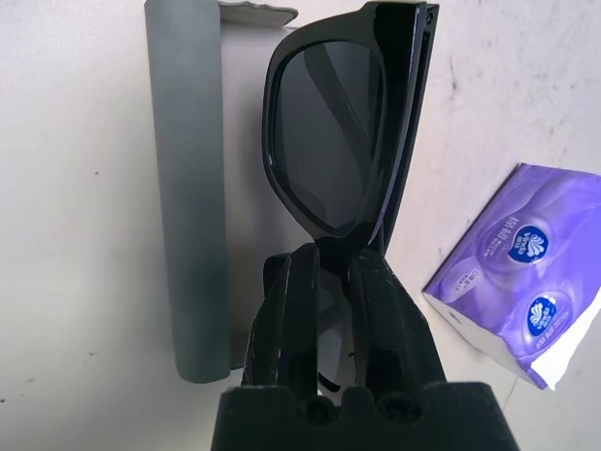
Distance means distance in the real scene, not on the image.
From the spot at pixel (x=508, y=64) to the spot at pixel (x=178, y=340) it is 25 cm.
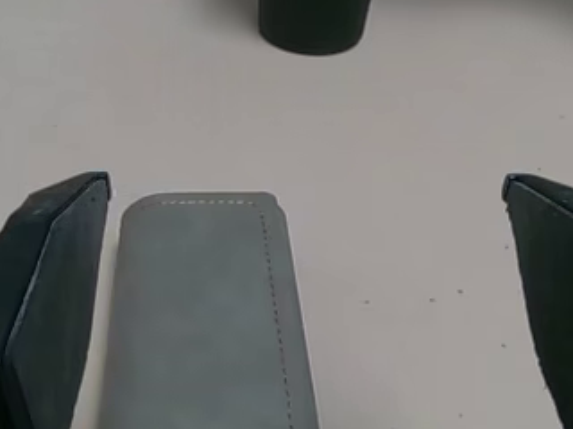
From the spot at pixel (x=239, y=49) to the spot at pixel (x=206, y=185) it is 12 cm.
